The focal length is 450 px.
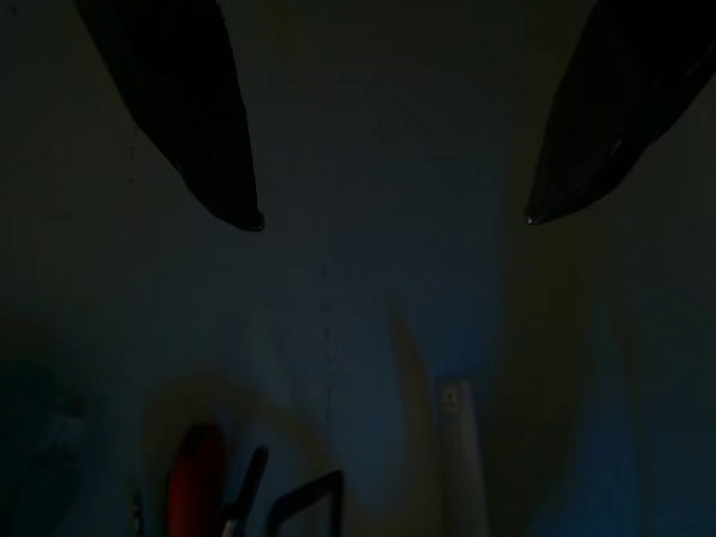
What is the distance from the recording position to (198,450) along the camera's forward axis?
0.549ft

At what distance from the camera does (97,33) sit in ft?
0.207

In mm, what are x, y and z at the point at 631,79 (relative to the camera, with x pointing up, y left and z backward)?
(32, -45, -72)

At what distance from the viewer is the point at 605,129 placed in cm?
8.0

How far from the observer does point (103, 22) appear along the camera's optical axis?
0.202 ft

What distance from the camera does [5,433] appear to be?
14.6cm

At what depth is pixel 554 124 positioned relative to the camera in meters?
0.098

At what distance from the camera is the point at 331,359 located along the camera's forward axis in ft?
0.760

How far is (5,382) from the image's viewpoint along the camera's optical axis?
15.1cm

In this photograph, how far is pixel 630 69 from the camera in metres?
0.072
